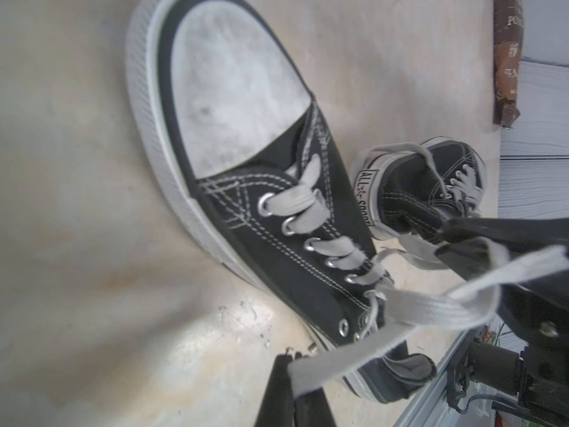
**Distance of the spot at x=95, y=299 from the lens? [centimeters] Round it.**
9

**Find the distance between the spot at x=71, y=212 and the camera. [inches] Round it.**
3

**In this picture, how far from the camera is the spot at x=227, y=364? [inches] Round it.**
5

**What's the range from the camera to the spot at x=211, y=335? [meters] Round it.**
0.11

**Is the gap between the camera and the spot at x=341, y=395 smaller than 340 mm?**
yes

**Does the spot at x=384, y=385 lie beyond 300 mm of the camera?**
no

